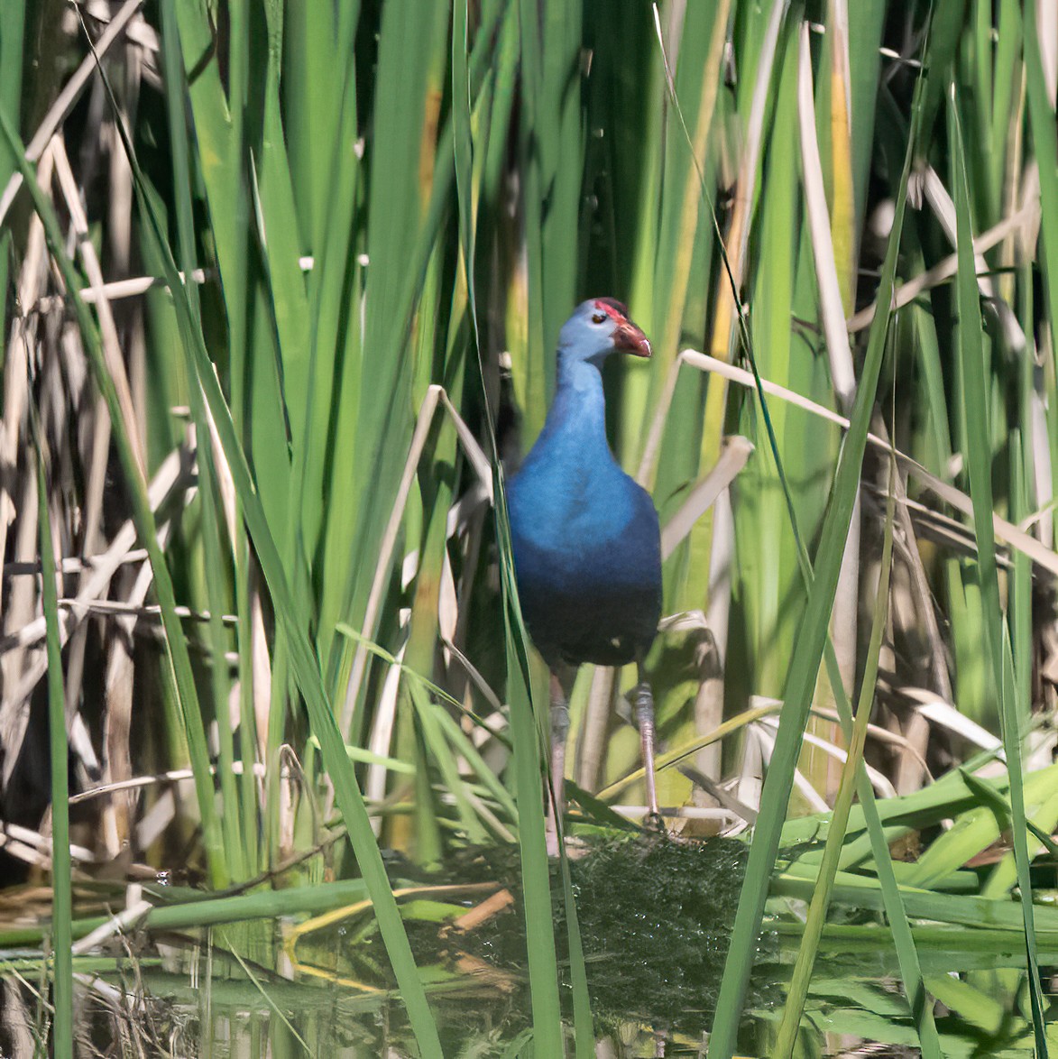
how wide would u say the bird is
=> roughly 0.12 meters
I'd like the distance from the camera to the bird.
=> roughly 1.28 meters
